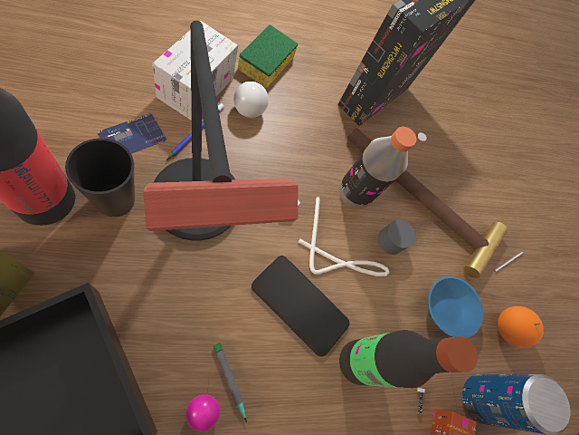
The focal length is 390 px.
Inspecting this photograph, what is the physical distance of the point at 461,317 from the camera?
60.9 centimetres

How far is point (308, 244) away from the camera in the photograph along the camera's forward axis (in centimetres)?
59.3

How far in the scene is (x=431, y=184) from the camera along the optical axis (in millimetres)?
697

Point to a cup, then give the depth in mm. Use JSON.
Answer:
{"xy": [103, 174], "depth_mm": 532}

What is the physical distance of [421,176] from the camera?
699mm

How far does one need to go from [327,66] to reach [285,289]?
43.8 cm

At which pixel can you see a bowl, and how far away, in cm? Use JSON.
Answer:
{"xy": [455, 307], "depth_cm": 61.4}

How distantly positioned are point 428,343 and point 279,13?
0.67 metres

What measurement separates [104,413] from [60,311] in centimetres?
13.2

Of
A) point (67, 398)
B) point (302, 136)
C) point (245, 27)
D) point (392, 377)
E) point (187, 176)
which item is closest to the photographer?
point (392, 377)

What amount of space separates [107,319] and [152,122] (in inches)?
12.06

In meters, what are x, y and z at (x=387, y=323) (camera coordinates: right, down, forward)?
(0.147, 0.157, 0.583)

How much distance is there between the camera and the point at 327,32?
30.55 inches

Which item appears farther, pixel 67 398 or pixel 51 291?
pixel 51 291

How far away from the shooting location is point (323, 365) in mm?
539

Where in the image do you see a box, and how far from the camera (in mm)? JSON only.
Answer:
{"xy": [400, 53], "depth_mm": 557}

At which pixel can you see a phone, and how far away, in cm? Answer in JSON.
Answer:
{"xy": [300, 305], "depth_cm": 55.3}

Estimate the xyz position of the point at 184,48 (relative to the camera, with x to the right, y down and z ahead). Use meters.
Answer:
(-0.158, -0.252, 0.584)

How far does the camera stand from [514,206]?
0.72 meters

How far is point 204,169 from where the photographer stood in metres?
0.58

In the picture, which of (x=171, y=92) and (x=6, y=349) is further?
(x=171, y=92)
